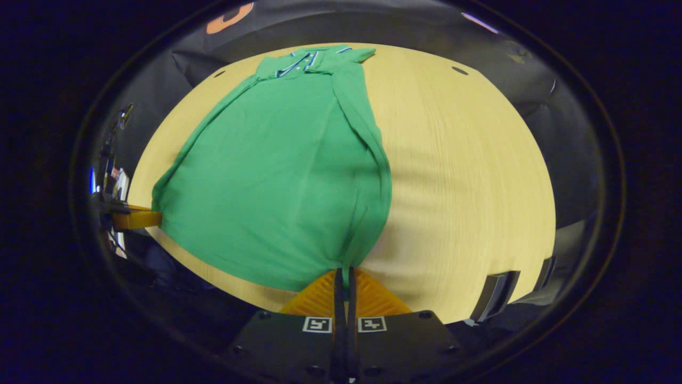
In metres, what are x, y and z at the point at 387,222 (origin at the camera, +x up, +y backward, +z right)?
(-0.026, -0.147, 0.040)

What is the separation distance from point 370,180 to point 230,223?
0.154 meters

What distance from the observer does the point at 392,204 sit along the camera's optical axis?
0.498ft

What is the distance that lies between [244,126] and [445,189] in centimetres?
27.2

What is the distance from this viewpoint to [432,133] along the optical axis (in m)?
0.176

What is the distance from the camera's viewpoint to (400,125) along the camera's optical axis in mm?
181

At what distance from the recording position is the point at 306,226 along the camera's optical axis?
150mm

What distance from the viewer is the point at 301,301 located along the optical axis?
88mm

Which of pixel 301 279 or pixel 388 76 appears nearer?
pixel 301 279

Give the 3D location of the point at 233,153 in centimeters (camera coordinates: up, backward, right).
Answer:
(6.4, -18.1, -14.1)

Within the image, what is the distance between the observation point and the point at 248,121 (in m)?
0.199

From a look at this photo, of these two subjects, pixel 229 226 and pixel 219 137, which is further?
pixel 219 137

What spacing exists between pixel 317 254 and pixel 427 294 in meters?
0.114

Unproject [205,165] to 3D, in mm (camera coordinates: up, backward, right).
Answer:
(50, -178, -192)

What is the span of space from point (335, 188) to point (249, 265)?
0.126 m

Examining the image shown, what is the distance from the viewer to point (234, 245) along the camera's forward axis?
0.483 feet

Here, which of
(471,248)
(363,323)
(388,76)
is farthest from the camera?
(388,76)

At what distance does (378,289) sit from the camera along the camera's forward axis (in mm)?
102

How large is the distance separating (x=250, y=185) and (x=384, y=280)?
172mm

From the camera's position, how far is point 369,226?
14.6 centimetres

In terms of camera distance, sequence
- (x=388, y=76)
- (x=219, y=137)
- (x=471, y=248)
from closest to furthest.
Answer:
(x=471, y=248), (x=219, y=137), (x=388, y=76)

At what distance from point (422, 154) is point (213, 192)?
24.8 centimetres

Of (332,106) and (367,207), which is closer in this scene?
(367,207)
